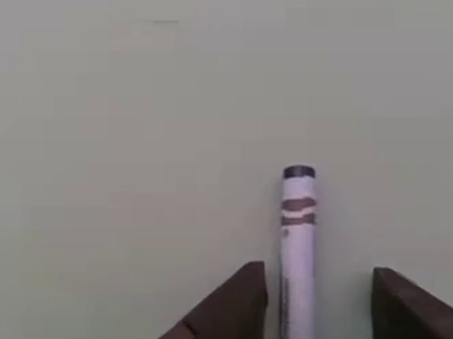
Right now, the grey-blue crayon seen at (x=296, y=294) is 0.01 m from the gripper tips.
